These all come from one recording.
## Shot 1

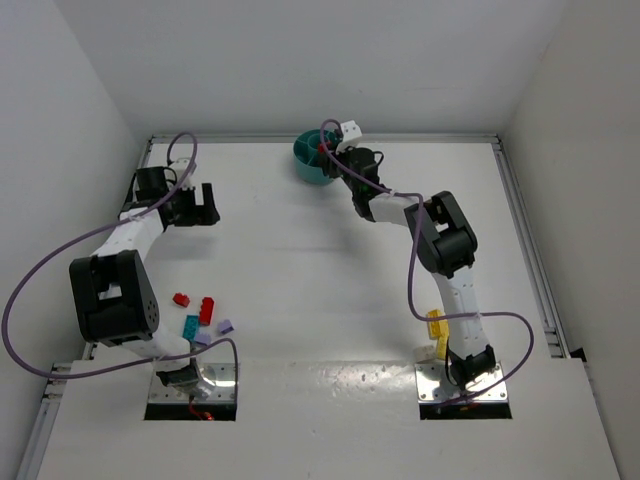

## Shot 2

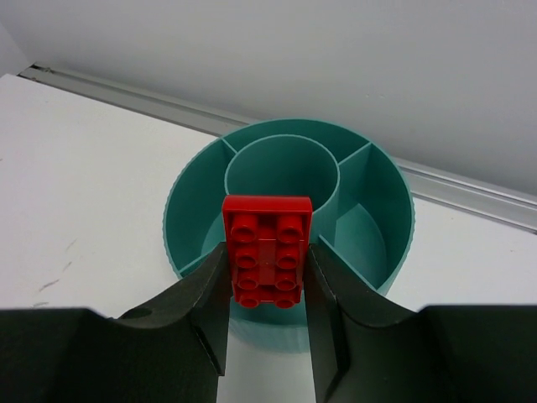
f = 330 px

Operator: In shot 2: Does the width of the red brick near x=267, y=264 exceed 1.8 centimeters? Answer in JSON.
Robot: {"estimate": true}
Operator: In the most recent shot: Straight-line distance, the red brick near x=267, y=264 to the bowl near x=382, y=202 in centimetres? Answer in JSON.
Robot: {"estimate_cm": 12.7}
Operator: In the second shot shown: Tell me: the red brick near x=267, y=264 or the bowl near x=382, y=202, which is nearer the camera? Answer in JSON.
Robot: {"estimate": "red brick"}
